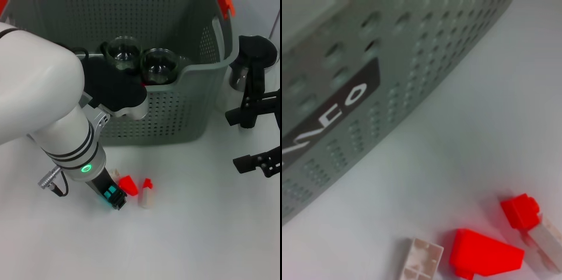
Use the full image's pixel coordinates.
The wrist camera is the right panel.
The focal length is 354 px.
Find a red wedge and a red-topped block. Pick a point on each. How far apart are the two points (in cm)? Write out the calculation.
Red wedge: at (484, 257), depth ≈ 17.6 cm
Red-topped block: at (534, 224), depth ≈ 17.9 cm
Offset in the image plane ≈ 3.0 cm
Depth offset = 17.9 - 17.6 = 0.3 cm
Distance = √(offset in the image plane² + depth offset²) = √(3.0² + 0.3²) = 3.0 cm
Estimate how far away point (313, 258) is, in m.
0.187
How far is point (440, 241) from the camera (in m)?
0.190
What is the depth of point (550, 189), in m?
0.197
